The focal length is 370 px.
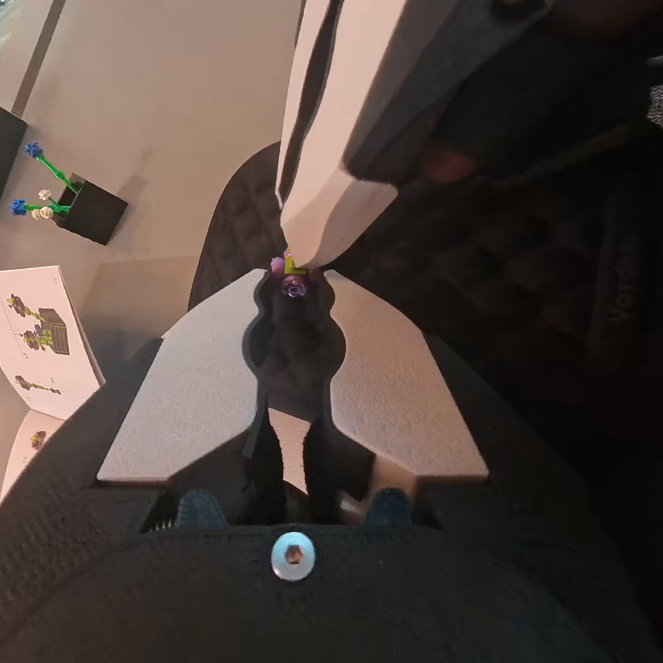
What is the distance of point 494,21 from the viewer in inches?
1.81

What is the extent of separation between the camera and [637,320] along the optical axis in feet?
0.334

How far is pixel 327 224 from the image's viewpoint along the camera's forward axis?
0.089 metres

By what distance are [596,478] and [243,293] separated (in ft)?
0.346

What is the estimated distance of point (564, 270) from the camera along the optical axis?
10.9 centimetres

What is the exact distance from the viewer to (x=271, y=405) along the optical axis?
150mm

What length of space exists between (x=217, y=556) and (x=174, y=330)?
59mm

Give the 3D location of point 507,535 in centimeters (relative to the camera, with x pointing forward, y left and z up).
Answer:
(6.1, -2.5, -2.9)

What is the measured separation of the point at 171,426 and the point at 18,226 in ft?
1.309

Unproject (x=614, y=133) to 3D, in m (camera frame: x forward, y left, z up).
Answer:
(0.064, -0.047, 0.034)

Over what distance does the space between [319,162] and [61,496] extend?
0.080m

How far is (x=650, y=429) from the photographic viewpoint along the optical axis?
0.102 metres

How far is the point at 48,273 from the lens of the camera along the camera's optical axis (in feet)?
0.524

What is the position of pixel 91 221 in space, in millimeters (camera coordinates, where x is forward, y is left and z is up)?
(235, 168, 78)

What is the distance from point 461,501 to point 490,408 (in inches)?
0.89

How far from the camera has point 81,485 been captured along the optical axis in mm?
60

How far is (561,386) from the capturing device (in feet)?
0.348
